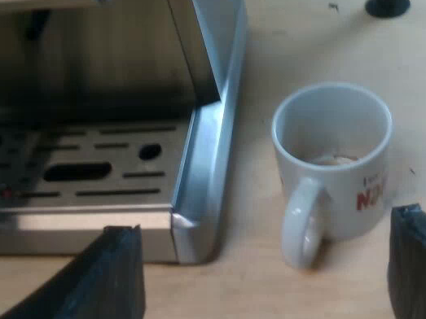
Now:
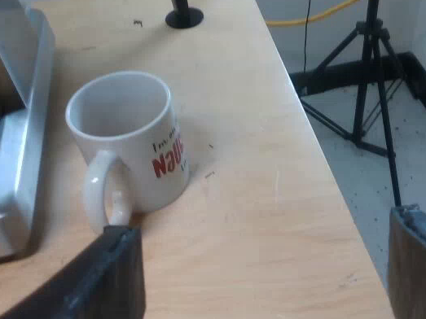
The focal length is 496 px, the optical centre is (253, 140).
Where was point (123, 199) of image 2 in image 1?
[315, 226]
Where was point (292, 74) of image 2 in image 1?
out of view
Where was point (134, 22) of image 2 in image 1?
[329, 6]
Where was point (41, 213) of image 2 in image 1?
[224, 218]
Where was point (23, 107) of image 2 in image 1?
[218, 101]
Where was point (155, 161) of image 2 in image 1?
[360, 195]
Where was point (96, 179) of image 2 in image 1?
[299, 210]
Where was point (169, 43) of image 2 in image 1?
[368, 35]
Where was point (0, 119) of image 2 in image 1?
[196, 111]
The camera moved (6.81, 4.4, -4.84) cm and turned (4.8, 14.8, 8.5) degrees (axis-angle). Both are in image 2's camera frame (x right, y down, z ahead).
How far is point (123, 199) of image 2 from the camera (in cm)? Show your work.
Same point in image 1: (315, 226)
Lens distortion: small
With the camera's turn undone = (315, 226) rotated by (-4.8, -14.8, -8.5) degrees = (202, 269)
Parallax in x = 202 - 123 = 79 px
Pixels from centre = 202 - 253 = -51 px
Depth = (focal length × move right - pixels from centre × move ahead) / parallax = (496 × 6.81 - (-51) × (-4.84)) / 79 = (3377.76 - 246.84) / 79 = 3130.92 / 79 = 39.6 cm
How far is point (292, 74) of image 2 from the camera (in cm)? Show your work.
Same point in image 1: out of view, so can't triangulate
Estimated depth ≈ 150.8 cm
